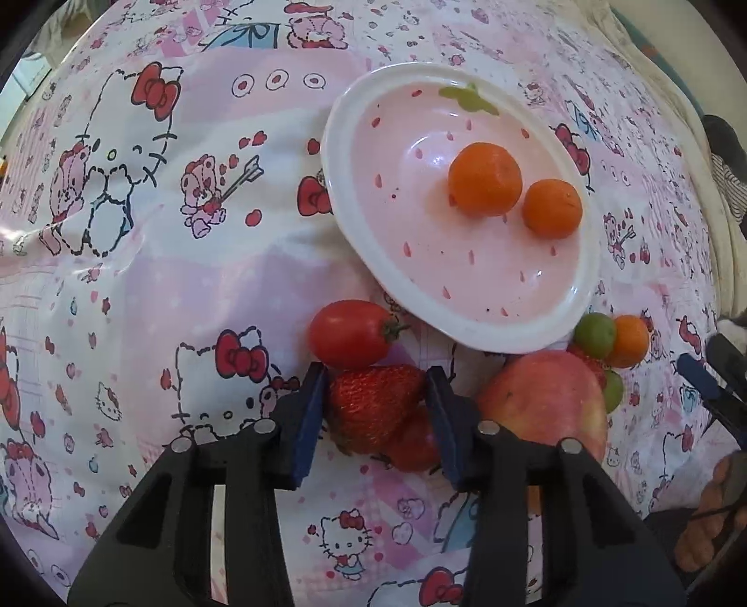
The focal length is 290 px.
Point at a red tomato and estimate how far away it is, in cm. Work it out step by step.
Location: (348, 334)
Edges: (316, 313), (386, 355)
Span in pixels = sqrt((386 - 316)^2 + (355 - 313)^2) = 82 px
Real span: about 3.1 cm
Distance from the camera = focal length * real span / span in pixels = 290 * 3.1 / 82 = 11.0 cm
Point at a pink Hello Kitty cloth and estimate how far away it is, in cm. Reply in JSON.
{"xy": [164, 280], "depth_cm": 9.8}
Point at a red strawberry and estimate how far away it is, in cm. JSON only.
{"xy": [374, 404], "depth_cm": 9.9}
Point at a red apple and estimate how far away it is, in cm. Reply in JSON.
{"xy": [544, 402], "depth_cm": 9.4}
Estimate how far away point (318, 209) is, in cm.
13.2
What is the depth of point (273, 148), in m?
0.127
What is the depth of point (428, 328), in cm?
13.9
